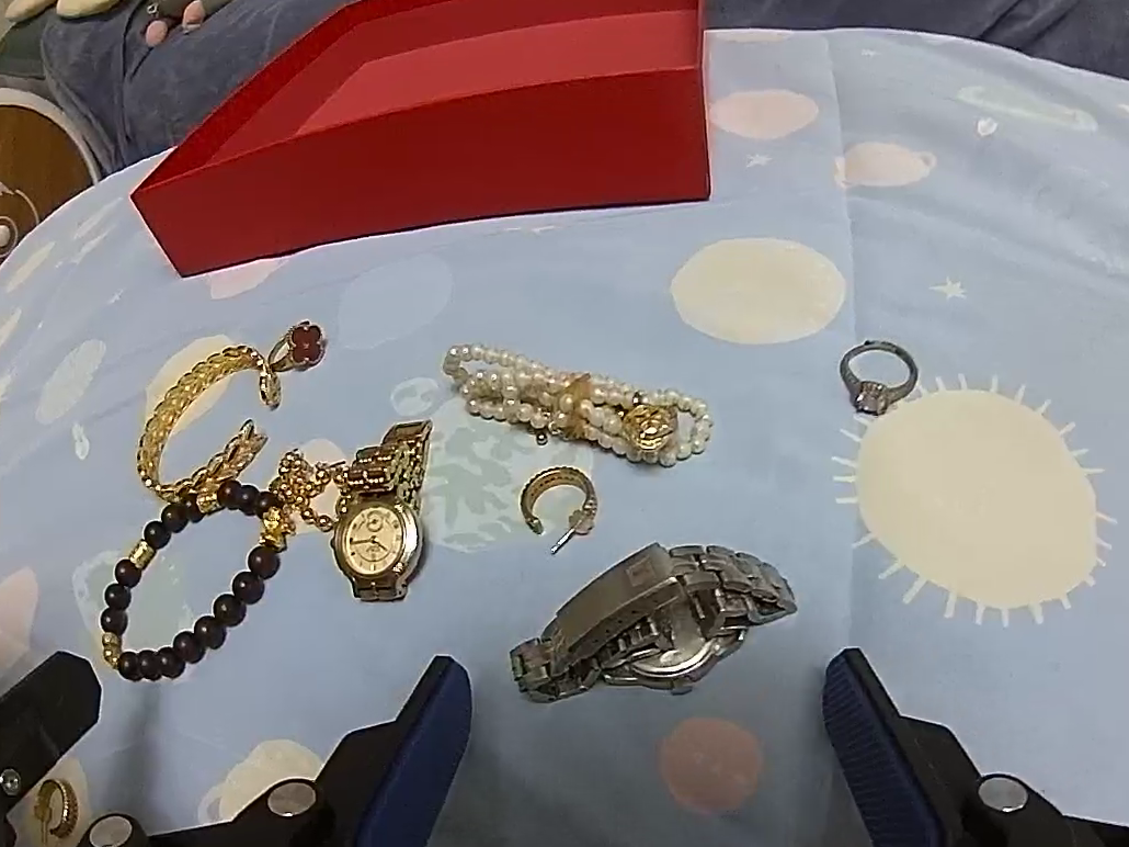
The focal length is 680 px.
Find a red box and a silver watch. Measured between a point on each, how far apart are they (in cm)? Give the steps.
Red box: at (467, 135), depth ≈ 19.5 cm
Silver watch: at (653, 623), depth ≈ 12.3 cm
Difference in the image plane ≈ 15.2 cm
Depth difference = 19.5 - 12.3 = 7.2 cm
Distance = √(difference in the image plane² + depth difference²) = √(15.2² + 7.2²) = 16.8 cm
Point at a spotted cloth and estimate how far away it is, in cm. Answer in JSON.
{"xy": [1081, 234], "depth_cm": 18.5}
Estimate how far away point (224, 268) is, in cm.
24.4
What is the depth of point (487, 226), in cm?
22.2
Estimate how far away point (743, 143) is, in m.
0.236
